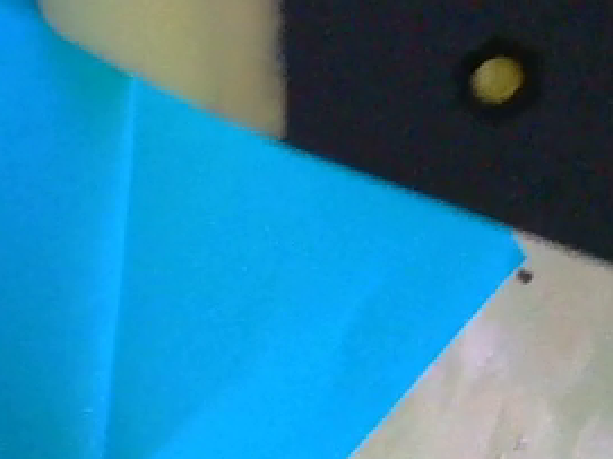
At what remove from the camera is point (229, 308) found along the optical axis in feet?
0.375

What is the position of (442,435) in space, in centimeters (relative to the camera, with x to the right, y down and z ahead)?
(2.2, 3.3, 14.5)

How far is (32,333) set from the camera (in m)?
0.098

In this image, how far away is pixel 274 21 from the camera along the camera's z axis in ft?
0.209

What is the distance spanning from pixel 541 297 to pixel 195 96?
102 millimetres

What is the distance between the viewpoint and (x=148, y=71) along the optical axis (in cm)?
7.4

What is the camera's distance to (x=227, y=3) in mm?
65

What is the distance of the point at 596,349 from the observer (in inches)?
6.64

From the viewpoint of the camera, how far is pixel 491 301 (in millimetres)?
147

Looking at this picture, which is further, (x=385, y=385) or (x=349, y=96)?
(x=385, y=385)

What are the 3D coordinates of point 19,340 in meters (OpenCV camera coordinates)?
(-0.032, 0.012, 0.097)

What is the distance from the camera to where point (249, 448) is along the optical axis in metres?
0.120

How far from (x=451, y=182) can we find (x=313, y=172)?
5.8 cm

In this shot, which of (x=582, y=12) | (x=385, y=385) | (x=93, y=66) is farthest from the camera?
(x=385, y=385)

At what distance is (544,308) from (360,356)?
1.66 inches

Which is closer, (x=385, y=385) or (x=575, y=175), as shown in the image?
(x=575, y=175)

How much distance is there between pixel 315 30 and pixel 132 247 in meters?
0.049

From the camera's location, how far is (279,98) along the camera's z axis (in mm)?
65

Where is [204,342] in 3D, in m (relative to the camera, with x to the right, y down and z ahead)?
(-0.013, 0.014, 0.113)

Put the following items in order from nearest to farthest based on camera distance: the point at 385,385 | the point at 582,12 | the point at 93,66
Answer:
1. the point at 582,12
2. the point at 93,66
3. the point at 385,385

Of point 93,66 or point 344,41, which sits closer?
point 344,41
